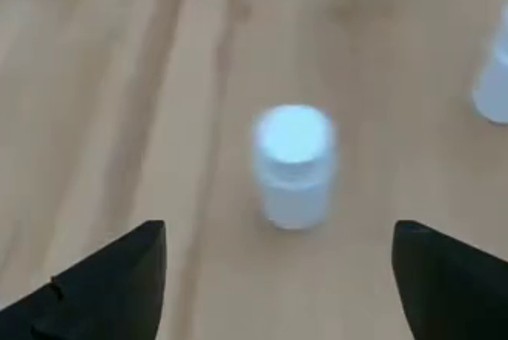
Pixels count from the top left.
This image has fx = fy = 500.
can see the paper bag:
No
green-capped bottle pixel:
No green-capped bottle in this image
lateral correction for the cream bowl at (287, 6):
Not in frame
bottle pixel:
(292, 163)
